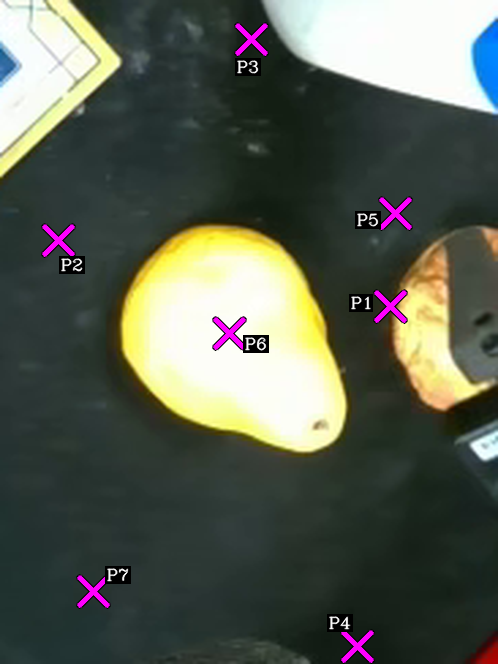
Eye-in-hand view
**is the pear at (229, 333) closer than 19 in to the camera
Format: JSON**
{"answer": true}

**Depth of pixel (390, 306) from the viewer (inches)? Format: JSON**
{"answer_in": 14.5}

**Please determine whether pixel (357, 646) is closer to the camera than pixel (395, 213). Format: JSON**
{"answer": false}

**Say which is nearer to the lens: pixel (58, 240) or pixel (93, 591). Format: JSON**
{"answer": "pixel (58, 240)"}

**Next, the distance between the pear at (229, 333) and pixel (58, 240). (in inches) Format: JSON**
{"answer_in": 2.8}

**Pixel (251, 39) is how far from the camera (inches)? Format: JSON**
{"answer_in": 11.7}

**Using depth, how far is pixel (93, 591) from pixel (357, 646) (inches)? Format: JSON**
{"answer_in": 5.7}

